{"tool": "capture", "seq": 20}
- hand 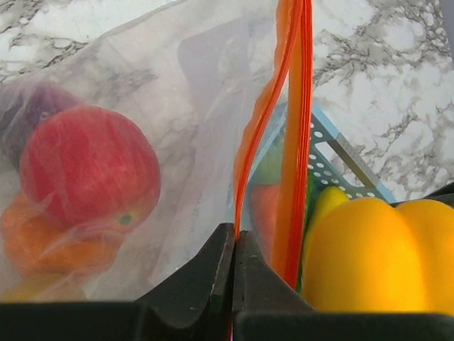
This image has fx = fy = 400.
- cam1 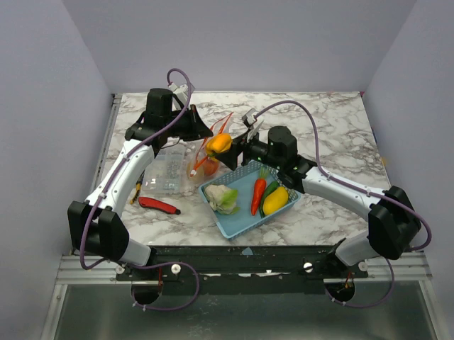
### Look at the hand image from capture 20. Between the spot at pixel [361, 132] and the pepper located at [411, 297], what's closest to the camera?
The nearer one is the pepper located at [411, 297].

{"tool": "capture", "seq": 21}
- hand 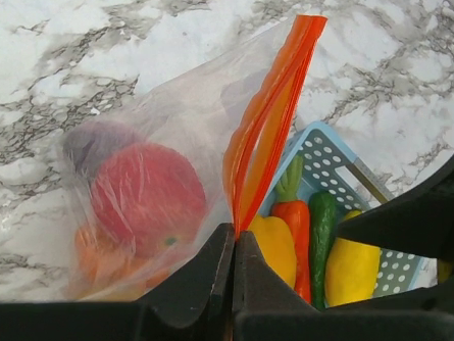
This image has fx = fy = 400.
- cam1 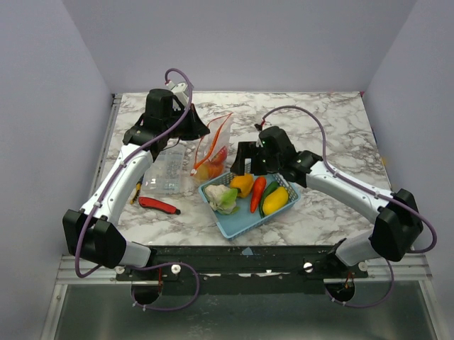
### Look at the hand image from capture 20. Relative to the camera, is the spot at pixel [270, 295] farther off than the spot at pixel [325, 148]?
no

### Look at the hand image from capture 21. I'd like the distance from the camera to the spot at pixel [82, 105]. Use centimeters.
Around 37.9 cm.

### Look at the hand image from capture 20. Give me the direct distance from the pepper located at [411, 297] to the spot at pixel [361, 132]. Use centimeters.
I get 46.4 cm.

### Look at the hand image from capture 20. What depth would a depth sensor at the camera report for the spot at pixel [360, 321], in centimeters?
It's 3.3 cm away.

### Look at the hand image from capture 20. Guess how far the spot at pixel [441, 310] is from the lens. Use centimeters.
It's 10.6 cm away.

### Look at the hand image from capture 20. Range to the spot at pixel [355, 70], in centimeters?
Maybe 54.2 cm.

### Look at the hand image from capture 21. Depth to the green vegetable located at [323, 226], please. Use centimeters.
The green vegetable located at [323, 226] sits about 44.3 cm away.

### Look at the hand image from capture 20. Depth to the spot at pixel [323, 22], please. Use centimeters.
It's roughly 51.2 cm from the lens.

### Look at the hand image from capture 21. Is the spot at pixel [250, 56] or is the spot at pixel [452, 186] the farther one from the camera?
It would be the spot at pixel [250, 56].

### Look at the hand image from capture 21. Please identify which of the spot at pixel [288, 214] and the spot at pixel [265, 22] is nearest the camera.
The spot at pixel [288, 214] is nearer.

